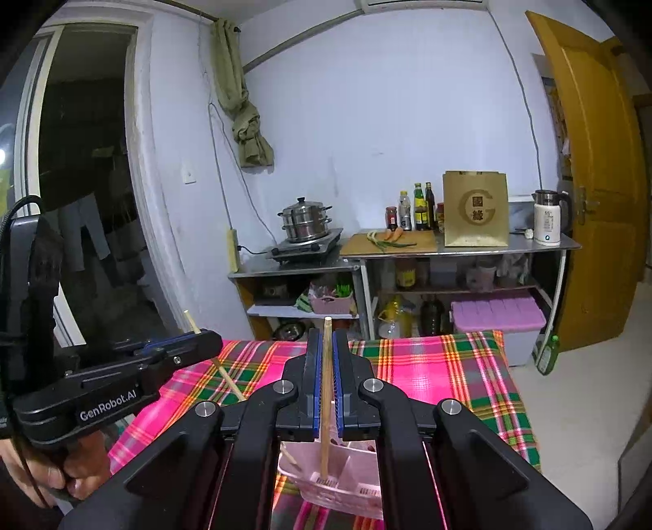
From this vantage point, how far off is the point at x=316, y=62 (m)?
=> It's 1.144 metres away.
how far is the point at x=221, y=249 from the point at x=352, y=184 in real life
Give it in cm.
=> Best guess: 83.9 centimetres.
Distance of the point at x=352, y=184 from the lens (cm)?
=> 141.6 centimetres or so.
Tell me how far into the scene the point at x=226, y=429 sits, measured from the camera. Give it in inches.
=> 2.5 inches from the camera.
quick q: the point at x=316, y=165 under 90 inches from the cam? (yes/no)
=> Yes.
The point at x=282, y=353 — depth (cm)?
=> About 58.3 centimetres from the camera.
